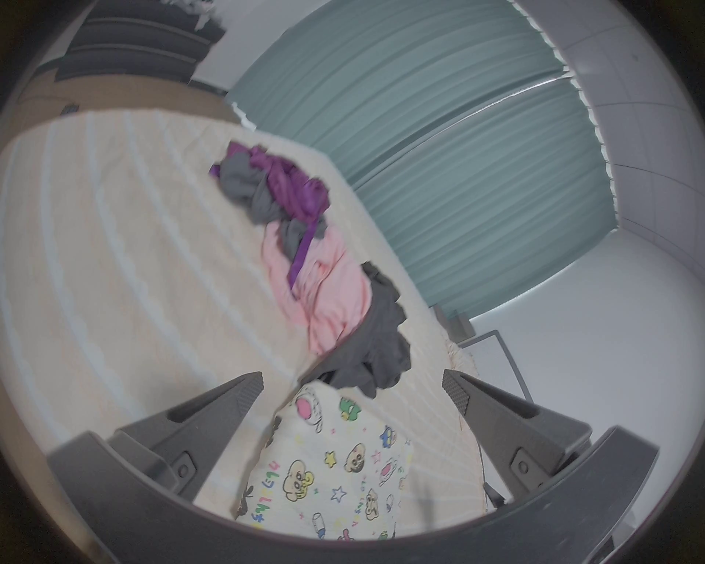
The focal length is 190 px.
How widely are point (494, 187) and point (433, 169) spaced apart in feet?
1.715

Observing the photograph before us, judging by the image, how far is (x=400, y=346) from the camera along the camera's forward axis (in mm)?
568

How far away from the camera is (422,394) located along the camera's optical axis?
0.570 metres

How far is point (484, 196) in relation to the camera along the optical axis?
1.262 m

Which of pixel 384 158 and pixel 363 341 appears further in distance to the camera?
pixel 384 158

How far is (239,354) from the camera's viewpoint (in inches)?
7.81

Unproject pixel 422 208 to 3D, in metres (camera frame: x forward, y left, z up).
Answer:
(1.425, -0.572, 0.601)

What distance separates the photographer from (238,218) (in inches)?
11.43

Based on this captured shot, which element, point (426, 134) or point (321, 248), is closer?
point (321, 248)

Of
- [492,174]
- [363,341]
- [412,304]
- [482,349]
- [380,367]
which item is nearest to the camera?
[363,341]

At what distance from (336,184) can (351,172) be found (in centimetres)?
58.0

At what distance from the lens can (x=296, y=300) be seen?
311 mm

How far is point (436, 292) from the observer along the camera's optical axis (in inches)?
69.93

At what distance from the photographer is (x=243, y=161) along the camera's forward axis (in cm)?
28.0

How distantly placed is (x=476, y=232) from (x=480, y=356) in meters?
1.069

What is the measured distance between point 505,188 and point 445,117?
728mm

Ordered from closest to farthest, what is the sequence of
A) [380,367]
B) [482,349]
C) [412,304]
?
1. [380,367]
2. [412,304]
3. [482,349]

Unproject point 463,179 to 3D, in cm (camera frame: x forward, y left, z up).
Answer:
(124.3, -87.1, 80.8)

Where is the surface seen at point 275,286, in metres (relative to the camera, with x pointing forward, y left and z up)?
(0.294, 0.122, -0.007)

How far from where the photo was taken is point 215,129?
31.9 centimetres

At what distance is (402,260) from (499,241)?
2.966 feet

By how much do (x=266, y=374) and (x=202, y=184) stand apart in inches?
12.48

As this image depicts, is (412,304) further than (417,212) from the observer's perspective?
No
